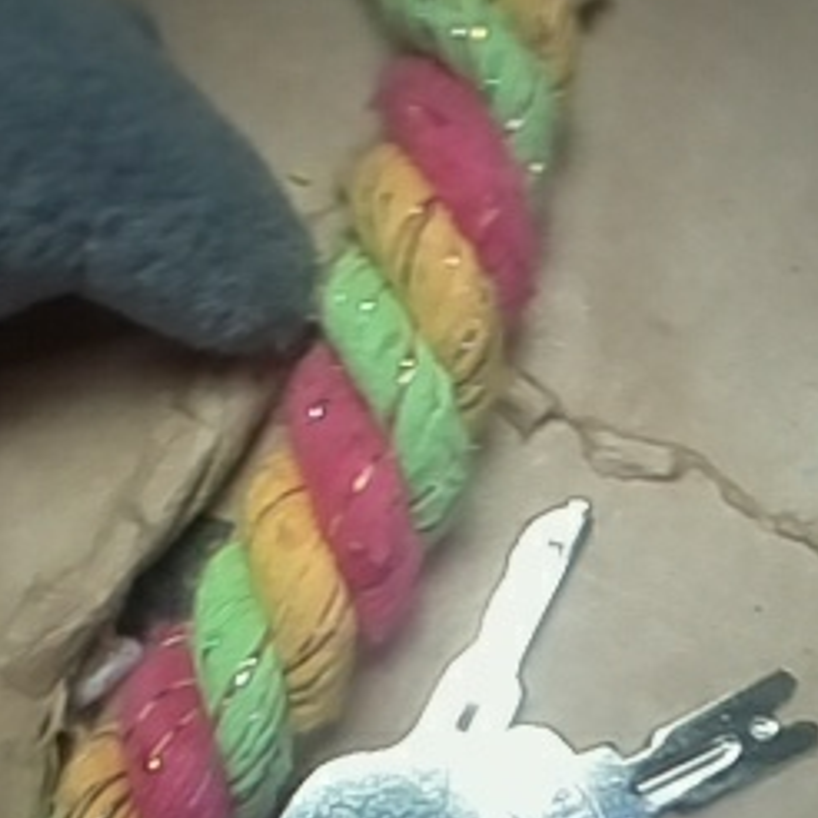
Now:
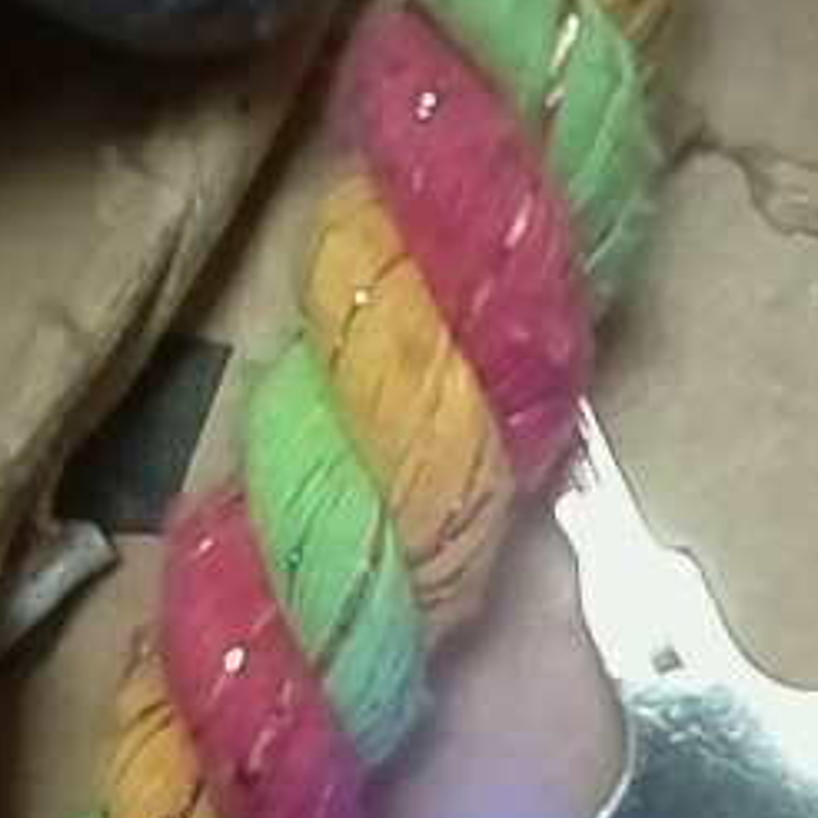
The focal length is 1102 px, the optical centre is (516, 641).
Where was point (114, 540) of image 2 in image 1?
[146, 647]
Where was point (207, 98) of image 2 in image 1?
[234, 370]
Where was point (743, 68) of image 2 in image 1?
[583, 365]
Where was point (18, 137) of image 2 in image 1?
[95, 373]
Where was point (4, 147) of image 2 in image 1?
[86, 379]
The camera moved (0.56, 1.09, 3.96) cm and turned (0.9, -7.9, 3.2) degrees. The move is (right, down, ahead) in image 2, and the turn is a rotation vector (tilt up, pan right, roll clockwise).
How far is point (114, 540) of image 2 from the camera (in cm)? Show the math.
In image 1: (146, 647)
Lens distortion: small
Corrected for the turn = (146, 647) rotated by (-0.9, 7.9, -3.2) degrees = (310, 680)
Parallax in x = 310 - 114 = 196 px
Pixels from centre = 310 - 516 = -206 px
Depth = (focal length × move right - pixels from centre × move ahead) / parallax = (1102 × 0.56 - (-206) × 3.96) / 196 = (617.12 - (-815.76)) / 196 = 1432.88 / 196 = 7.3 cm
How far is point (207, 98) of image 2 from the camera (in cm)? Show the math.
In image 1: (234, 370)
Lens distortion: too large to triangulate
Depth ≈ 6.6 cm
